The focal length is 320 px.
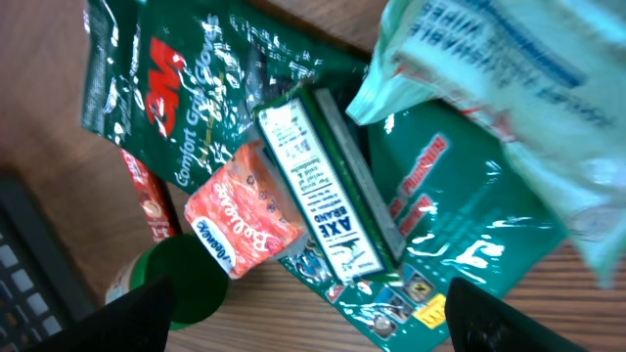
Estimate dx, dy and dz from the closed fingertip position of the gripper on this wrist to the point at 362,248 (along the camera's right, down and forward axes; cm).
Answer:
(2.3, -0.2, 4.6)

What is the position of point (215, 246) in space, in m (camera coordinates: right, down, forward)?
(-0.054, 0.041, 0.182)

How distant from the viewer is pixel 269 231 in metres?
0.162

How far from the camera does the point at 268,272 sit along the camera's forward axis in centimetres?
23.6

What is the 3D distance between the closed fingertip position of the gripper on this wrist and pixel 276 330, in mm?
188

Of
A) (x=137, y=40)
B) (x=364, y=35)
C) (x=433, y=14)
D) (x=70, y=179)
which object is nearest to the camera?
(x=433, y=14)

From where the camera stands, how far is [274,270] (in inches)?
9.13

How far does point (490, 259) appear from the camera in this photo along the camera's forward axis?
14.1 centimetres

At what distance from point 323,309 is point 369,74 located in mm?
168

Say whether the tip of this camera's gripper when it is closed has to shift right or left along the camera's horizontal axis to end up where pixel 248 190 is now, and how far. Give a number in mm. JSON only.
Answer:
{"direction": "left", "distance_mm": 30}

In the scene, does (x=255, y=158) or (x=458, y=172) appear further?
(x=255, y=158)

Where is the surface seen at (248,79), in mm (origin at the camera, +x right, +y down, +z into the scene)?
(-32, -50, 166)

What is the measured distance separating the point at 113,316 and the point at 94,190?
0.312 meters

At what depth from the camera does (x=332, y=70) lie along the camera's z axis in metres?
0.145

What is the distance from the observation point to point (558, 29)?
3.39 inches

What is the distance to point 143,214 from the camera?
11.54 inches

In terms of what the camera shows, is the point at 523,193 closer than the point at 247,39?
Yes

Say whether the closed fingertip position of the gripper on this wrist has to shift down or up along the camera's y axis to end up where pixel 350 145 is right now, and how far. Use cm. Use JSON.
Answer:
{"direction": "up", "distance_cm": 4.8}

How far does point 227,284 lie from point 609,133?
230 millimetres

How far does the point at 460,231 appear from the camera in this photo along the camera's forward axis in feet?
0.462

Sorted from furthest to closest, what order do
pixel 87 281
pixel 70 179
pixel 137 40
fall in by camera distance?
1. pixel 87 281
2. pixel 70 179
3. pixel 137 40

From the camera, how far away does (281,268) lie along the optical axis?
0.227 meters

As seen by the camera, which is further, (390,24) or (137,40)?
(137,40)

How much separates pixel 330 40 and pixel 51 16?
25.1 cm

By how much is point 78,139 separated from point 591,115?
370 millimetres

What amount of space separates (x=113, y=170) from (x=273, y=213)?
21.4 centimetres

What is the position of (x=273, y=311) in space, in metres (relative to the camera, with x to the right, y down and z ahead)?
(-0.029, 0.108, 0.250)
